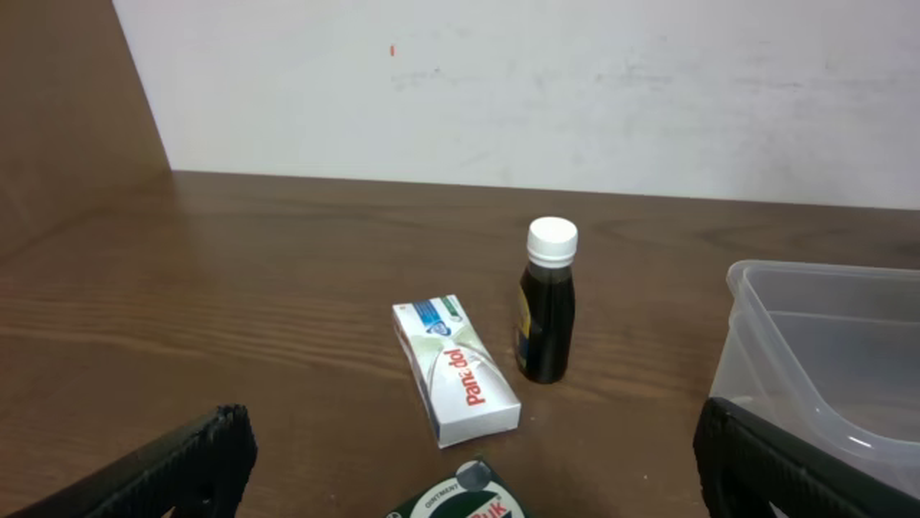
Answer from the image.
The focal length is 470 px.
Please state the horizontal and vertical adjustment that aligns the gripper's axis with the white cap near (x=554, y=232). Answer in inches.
2.1 in to the right, then 1.4 in down
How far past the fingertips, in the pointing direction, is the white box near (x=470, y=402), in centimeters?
about 13.8 cm
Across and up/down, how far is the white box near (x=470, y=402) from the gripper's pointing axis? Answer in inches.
0.2 in to the right, then 4.8 in down
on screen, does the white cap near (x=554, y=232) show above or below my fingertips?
above
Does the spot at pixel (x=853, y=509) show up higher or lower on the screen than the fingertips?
lower
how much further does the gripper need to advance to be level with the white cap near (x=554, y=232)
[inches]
about 7.3 in
